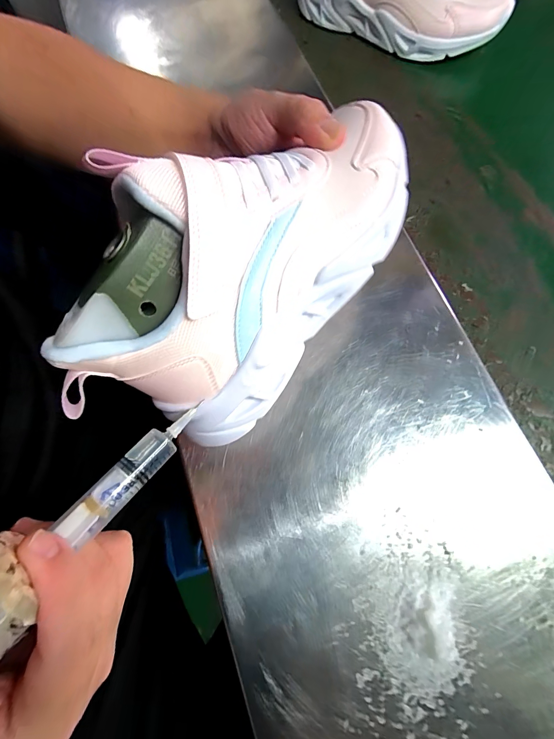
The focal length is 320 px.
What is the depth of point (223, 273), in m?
0.153
